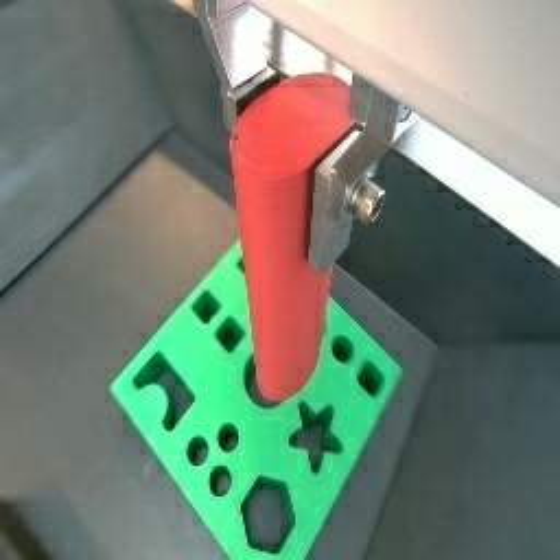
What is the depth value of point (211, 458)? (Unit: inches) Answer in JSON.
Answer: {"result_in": 13.4}
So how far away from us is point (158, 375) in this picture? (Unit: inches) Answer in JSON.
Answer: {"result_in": 16.0}
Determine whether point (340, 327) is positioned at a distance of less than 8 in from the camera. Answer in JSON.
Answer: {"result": false}
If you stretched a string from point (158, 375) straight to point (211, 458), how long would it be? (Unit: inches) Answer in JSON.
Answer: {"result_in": 4.4}
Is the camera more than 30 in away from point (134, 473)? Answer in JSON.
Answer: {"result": false}
